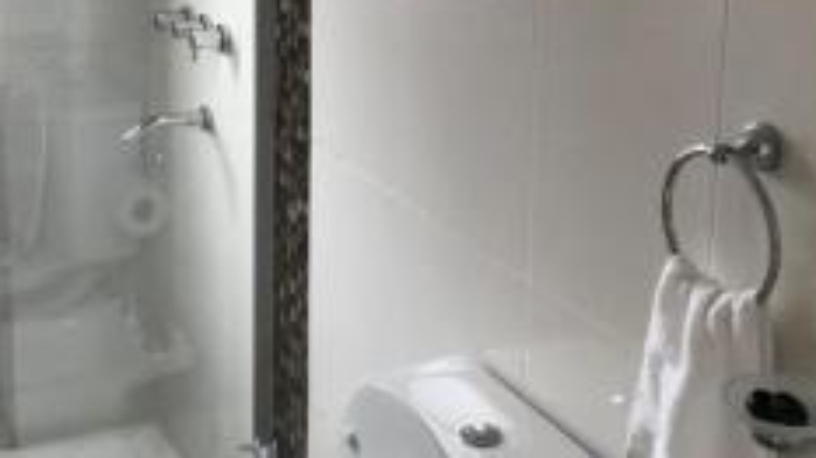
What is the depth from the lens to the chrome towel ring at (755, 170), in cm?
133.0
